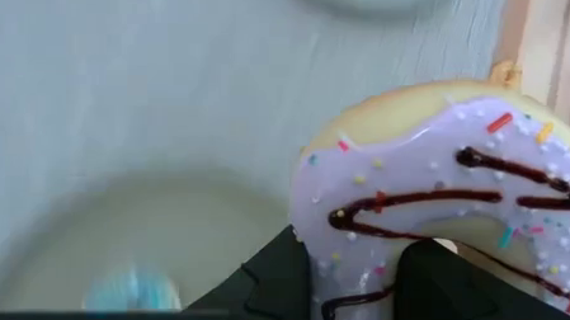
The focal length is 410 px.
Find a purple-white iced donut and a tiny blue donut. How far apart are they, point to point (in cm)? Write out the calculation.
Purple-white iced donut: pixel (461, 198), depth ≈ 7.3 cm
Tiny blue donut: pixel (132, 295), depth ≈ 21.9 cm
Gap across the image ≈ 13.8 cm
Depth gap = 21.9 - 7.3 = 14.6 cm
Straight-line distance = sqrt(gap across the image^2 + depth gap^2) = sqrt(13.8^2 + 14.6^2) = 20.1 cm
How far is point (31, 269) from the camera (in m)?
0.219
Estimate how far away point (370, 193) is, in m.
0.072
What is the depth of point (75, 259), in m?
0.228
